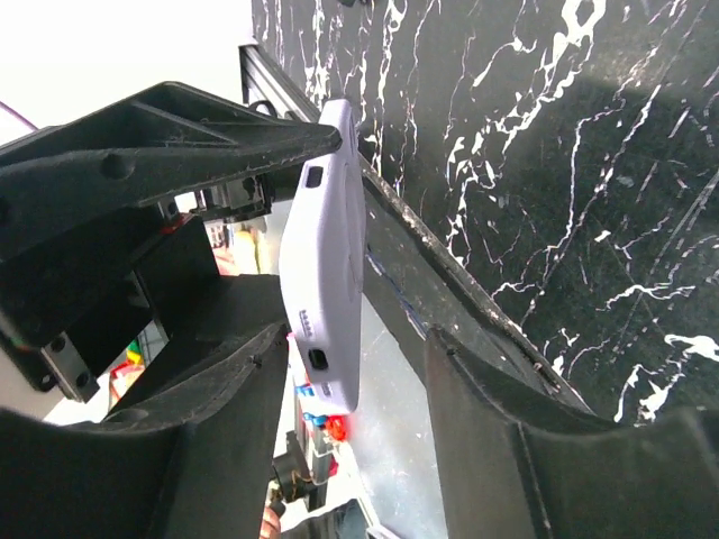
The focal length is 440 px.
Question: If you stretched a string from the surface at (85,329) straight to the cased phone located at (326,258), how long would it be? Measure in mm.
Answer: 115 millimeters

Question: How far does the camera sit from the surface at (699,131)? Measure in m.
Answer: 0.164 meters

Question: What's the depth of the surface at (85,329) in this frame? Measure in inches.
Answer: 7.0 inches

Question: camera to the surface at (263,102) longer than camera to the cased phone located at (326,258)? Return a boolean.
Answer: true

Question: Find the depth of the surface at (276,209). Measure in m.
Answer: 0.768 meters

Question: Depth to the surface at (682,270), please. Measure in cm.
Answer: 18.2 centimeters

